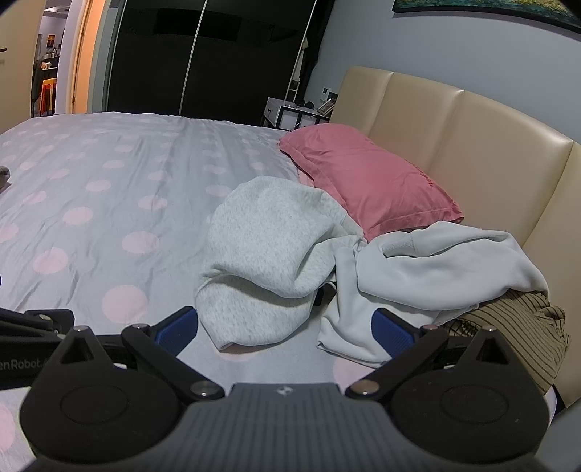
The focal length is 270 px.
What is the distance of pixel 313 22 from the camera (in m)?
1.67

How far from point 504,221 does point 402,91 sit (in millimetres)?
707

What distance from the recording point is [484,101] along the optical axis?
0.60 meters

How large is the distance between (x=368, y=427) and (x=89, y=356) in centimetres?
8.9

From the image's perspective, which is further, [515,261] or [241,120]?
[241,120]

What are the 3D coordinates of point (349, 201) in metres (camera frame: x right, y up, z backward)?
(0.167, 0.109, -0.697)

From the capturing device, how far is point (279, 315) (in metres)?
0.35

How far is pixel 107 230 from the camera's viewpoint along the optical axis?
425 mm

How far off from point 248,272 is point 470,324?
13.25 inches

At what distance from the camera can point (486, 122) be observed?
600 millimetres

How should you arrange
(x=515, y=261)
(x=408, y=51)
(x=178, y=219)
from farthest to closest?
(x=408, y=51)
(x=178, y=219)
(x=515, y=261)

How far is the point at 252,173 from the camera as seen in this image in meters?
0.81

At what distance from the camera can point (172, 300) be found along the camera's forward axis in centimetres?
35.5

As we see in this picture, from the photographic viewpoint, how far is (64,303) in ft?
0.91

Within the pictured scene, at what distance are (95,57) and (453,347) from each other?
250.5 centimetres

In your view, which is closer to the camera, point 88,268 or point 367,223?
point 88,268

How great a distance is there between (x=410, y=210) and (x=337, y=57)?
1.53 m

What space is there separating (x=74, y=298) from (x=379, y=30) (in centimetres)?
178.8

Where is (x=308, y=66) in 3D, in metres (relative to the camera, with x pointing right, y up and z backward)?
(0.186, 1.488, -1.925)

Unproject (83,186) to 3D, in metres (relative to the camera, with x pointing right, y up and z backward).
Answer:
(-0.499, 0.138, -0.510)

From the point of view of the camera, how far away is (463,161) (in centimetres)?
69.7

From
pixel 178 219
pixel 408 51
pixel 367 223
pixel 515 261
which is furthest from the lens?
pixel 408 51
